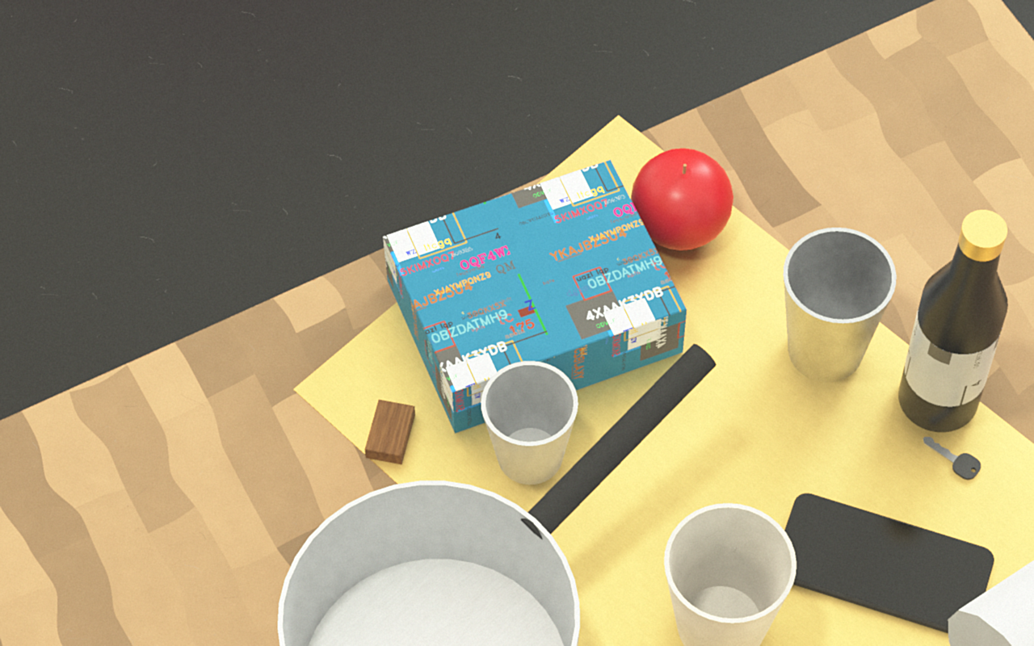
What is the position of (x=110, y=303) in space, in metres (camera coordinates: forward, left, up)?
(2.707, 0.437, 0.021)

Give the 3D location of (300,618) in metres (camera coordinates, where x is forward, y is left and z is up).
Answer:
(1.736, 0.149, -0.203)

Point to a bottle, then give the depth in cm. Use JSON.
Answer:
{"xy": [956, 330], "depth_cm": 174.3}

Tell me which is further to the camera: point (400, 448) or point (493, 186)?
point (493, 186)

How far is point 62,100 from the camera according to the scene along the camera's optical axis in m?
2.845

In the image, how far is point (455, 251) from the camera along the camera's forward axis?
6.148ft

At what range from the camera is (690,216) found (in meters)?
1.894

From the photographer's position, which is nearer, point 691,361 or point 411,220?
point 691,361

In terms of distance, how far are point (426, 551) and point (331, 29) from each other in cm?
121.0

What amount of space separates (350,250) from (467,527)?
3.310ft

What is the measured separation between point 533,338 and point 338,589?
230mm

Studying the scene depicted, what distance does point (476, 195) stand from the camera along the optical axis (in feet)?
9.100

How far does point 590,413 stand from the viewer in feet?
6.154

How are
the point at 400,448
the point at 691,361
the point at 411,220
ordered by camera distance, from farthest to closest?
the point at 411,220, the point at 400,448, the point at 691,361

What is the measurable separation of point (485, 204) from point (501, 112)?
947 millimetres

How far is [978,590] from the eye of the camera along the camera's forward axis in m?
1.790

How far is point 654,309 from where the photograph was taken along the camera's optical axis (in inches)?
72.69

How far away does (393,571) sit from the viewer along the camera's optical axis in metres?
1.807
